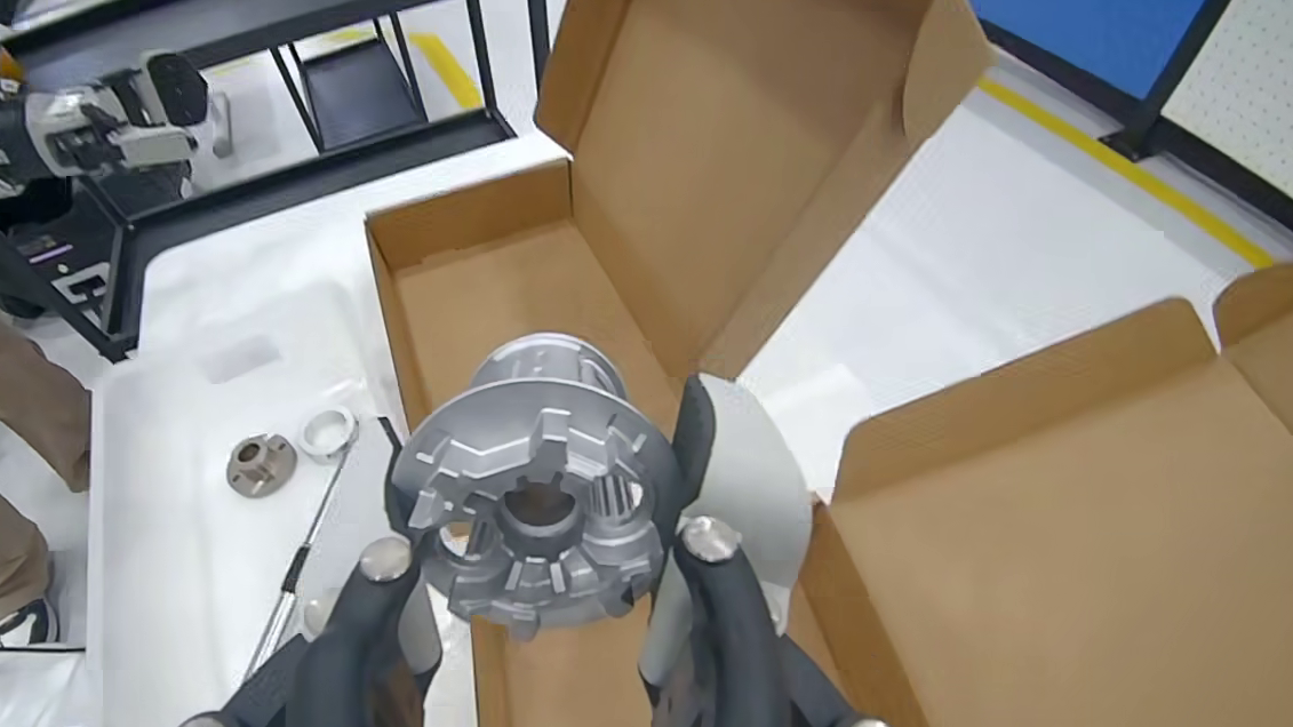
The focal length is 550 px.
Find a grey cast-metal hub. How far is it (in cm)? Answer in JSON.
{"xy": [560, 444], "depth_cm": 9.9}
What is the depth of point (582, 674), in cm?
32.6
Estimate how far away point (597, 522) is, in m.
0.109
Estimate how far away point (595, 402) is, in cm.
10.4
